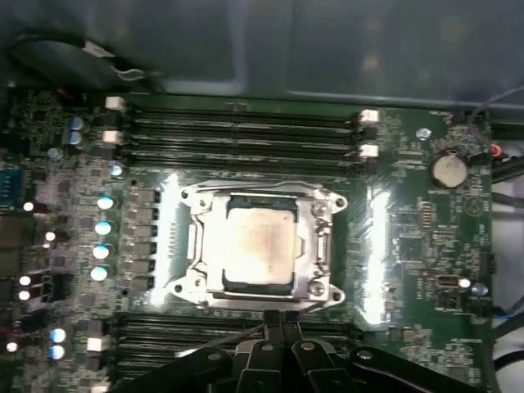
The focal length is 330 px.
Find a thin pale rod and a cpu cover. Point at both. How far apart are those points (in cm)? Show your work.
Thin pale rod: pixel (233, 334), depth ≈ 18.7 cm
Cpu cover: pixel (318, 246), depth ≈ 19.0 cm
Difference in the image plane ≈ 7.0 cm
Depth difference = 19.0 - 18.7 = 0.3 cm
Straight-line distance = √(difference in the image plane² + depth difference²) = √(7.0² + 0.3²) = 7.0 cm
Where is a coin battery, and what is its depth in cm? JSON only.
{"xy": [449, 169], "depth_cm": 19.5}
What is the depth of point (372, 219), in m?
0.20
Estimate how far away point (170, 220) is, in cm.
19.5
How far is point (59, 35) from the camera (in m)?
0.15
